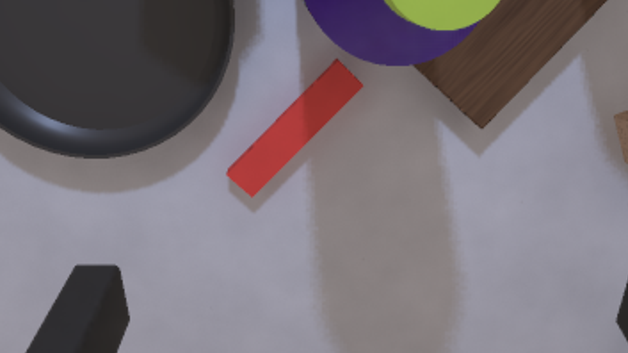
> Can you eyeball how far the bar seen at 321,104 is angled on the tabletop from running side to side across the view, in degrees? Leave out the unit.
46
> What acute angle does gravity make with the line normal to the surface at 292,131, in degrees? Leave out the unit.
0
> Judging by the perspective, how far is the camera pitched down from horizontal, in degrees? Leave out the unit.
71
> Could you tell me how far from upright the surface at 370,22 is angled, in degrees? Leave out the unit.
27
